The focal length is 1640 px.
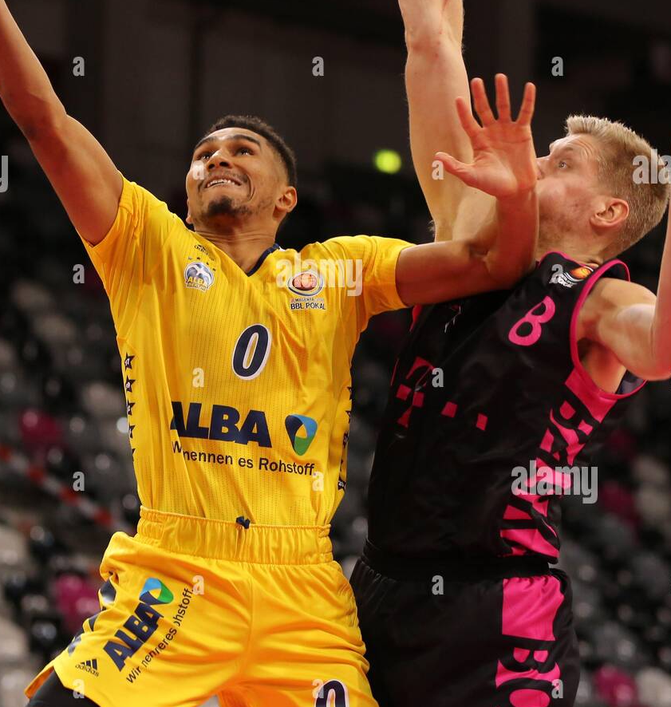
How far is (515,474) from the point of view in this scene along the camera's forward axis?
399cm

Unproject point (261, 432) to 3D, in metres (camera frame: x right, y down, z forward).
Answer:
(-0.18, 0.19, 3.94)

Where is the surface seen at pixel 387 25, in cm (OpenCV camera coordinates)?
(59, -373, 1854)

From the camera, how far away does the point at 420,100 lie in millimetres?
4541

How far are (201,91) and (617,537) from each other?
720 cm

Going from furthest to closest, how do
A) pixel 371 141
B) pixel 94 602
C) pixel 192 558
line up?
pixel 371 141 → pixel 94 602 → pixel 192 558

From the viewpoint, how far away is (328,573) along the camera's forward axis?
400 cm

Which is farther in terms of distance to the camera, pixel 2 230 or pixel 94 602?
pixel 2 230

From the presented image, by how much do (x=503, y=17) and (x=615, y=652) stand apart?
6465 mm

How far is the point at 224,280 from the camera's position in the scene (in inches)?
161

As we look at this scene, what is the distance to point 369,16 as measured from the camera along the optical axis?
18.3 metres

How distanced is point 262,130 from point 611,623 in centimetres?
851

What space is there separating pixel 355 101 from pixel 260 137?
1489cm

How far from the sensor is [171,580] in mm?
3849

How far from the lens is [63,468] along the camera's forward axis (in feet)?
36.4

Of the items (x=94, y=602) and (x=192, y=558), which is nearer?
(x=192, y=558)

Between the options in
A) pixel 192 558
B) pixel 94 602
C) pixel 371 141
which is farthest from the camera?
pixel 371 141

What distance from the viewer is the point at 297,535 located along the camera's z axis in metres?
3.96

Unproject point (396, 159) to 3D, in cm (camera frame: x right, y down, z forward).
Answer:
(71, -226, 1908)

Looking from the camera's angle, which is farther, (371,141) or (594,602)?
(371,141)

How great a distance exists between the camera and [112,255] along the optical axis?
4.04m

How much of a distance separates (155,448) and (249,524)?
294mm

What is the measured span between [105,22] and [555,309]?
1037 centimetres
